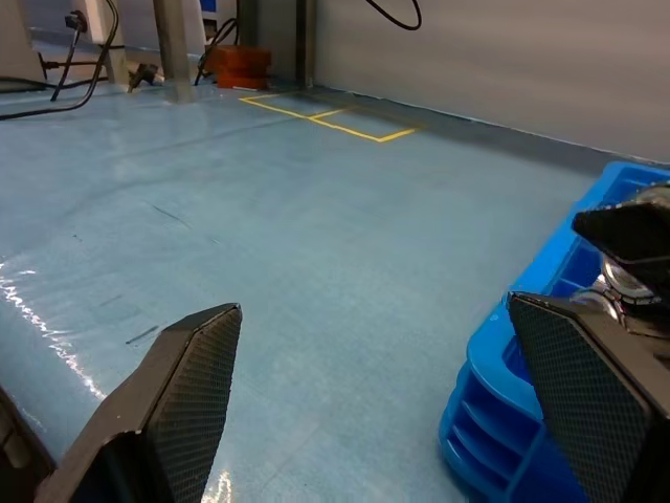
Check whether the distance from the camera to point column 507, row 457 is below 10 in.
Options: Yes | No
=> Yes
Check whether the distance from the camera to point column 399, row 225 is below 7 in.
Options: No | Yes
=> No
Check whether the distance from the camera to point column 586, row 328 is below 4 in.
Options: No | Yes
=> Yes
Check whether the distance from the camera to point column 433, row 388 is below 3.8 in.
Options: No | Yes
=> No
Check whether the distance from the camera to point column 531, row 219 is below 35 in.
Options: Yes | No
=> Yes
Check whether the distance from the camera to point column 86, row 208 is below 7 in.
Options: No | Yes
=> No
